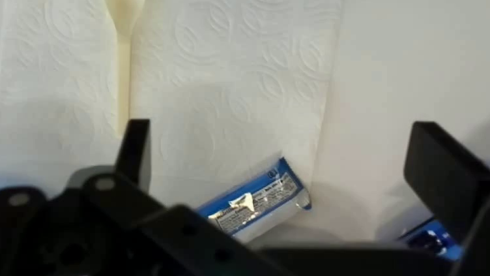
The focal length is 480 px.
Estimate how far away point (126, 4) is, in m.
0.394
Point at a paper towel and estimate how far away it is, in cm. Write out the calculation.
Pixel: (234, 42)
Edge pixels: (1, 61), (324, 104)
Apparent size = √((324 - 1)² + (104 - 61)²) = 326 px
True size ≈ 27.9 cm
Distance from the camera = focal length · true size / apparent size = 480 · 27.9 / 326 = 41.1 cm
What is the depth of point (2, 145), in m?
0.426
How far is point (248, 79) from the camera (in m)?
0.405
